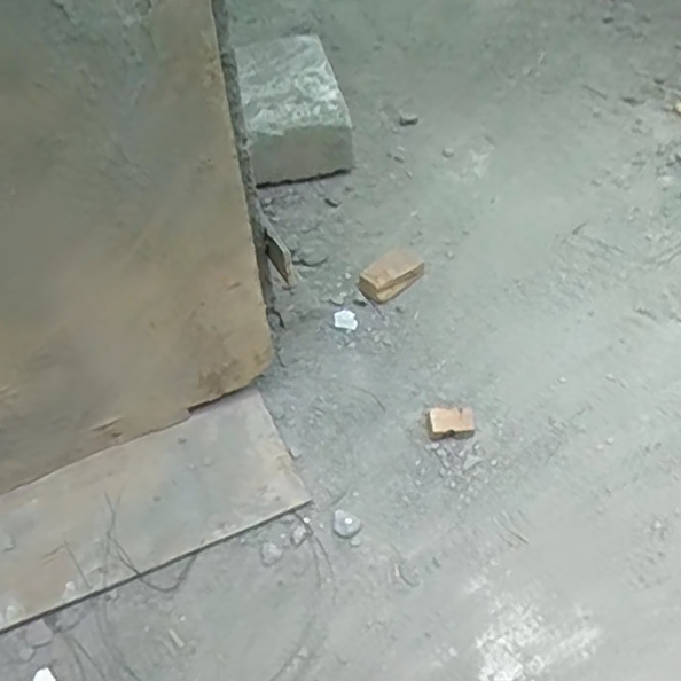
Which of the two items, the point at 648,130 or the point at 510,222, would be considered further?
the point at 648,130

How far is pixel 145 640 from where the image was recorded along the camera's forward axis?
27.70 inches

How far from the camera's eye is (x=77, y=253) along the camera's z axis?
63.8 centimetres

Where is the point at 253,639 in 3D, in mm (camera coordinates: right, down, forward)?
(-85, 294, 701)

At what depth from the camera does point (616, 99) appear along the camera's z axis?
1288mm

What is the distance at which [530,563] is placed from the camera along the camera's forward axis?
73.9cm

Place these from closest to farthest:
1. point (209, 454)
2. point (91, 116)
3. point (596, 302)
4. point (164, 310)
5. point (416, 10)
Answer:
1. point (91, 116)
2. point (164, 310)
3. point (209, 454)
4. point (596, 302)
5. point (416, 10)

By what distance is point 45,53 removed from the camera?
1.774ft

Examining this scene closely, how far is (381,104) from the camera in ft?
4.322

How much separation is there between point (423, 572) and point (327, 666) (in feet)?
0.446

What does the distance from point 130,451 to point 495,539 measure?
422mm

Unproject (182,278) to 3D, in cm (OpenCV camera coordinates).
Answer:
(-15.5, -6.2, 70.2)

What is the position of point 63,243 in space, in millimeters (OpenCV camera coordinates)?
(-245, -86, 629)

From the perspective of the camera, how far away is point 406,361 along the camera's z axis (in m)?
0.918

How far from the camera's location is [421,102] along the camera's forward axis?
133.0cm

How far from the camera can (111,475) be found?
804 mm

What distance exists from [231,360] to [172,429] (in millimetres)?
113

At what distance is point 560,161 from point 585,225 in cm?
16.5

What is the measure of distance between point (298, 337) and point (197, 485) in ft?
0.781

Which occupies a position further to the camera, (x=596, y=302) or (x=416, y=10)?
(x=416, y=10)

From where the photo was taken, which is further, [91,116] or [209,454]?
[209,454]

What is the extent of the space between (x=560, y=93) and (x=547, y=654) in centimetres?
101.7

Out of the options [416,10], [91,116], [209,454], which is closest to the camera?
[91,116]
